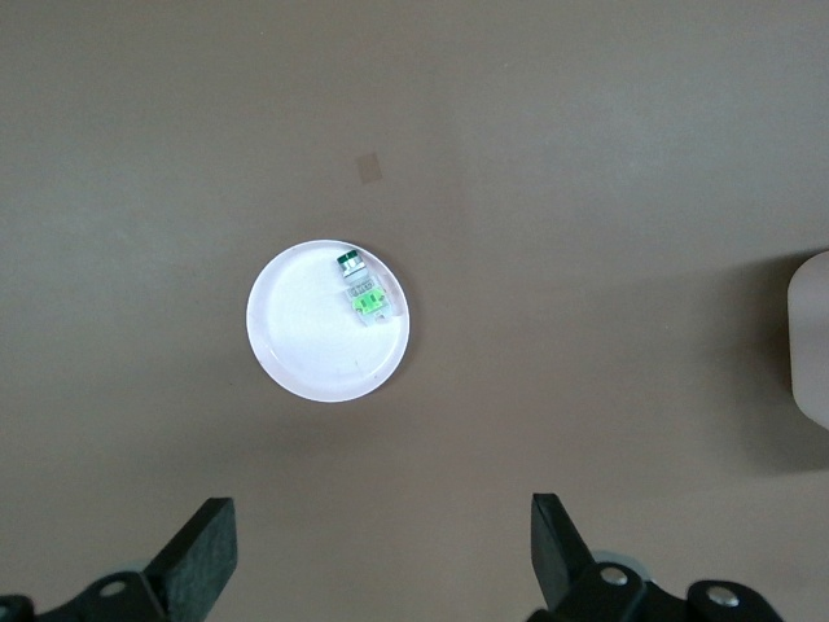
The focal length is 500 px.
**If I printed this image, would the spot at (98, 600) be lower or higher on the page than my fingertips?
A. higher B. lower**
B.

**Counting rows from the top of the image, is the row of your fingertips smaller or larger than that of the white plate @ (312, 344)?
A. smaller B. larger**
B.

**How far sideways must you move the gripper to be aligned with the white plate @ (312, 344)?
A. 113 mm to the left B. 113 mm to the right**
A.

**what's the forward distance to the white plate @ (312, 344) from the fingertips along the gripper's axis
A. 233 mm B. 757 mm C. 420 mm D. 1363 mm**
C.

